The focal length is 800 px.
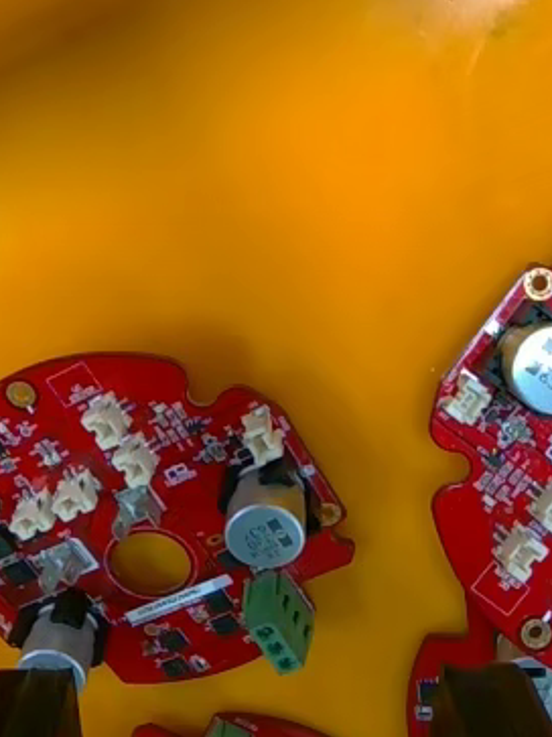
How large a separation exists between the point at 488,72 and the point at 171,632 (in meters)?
0.142

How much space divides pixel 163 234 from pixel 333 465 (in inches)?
2.46

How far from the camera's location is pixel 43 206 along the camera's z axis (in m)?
0.165

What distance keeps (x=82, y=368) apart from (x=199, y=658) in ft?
0.270

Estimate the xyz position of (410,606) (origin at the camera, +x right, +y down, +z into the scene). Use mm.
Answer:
(31, 55, 189)

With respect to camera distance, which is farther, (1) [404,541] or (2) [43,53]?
(1) [404,541]

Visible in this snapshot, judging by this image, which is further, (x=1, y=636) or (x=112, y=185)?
(x=1, y=636)

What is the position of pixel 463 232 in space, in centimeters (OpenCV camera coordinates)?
(3.7, -2.7, 15.7)

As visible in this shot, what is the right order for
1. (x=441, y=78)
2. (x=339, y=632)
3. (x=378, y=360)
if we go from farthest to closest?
(x=339, y=632) > (x=378, y=360) > (x=441, y=78)

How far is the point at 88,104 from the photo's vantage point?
0.157 metres

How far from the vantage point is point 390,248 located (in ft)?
0.524

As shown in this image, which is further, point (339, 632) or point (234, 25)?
point (339, 632)

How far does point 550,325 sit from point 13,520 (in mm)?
115

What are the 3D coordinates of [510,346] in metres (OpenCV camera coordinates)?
(0.042, -0.004, 0.144)

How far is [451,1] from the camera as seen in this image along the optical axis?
0.469ft

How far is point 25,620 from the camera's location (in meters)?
0.187

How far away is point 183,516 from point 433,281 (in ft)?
0.243

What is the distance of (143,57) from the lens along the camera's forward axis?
0.501 ft

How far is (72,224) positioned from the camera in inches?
6.54

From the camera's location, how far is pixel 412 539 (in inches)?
7.18

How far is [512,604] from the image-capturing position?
0.161m

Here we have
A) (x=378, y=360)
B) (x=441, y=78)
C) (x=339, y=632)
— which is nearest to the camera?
(x=441, y=78)

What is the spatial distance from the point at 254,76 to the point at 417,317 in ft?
0.191
